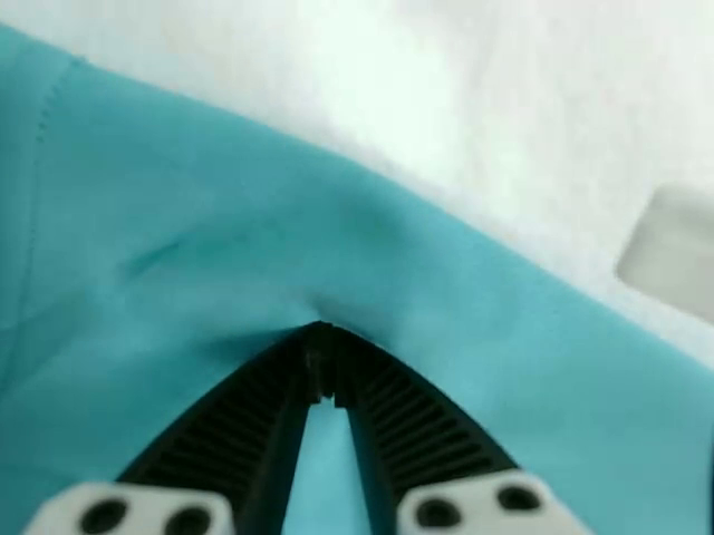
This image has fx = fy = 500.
Q1. How much depth separates the spot at pixel 85,116 from the spot at pixel 609,337? A rough figure will do.
A1. 1 inch.

Q2. Find the depth of the teal shirt near 167,256. A rough figure will do.
A2. 5 inches.

Q3. Where along the depth axis is the spot at pixel 103,98, counting from the camera? A rough figure will do.
A3. 5 inches.

Q4. distance from camera to the spot at pixel 472,390? A rough figure will do.
A4. 6 inches.

Q5. distance camera the spot at pixel 299,183
A rough figure will do.
A5. 5 inches.

Q6. distance from camera to the spot at pixel 596,330? A rough figure will do.
A6. 6 inches.

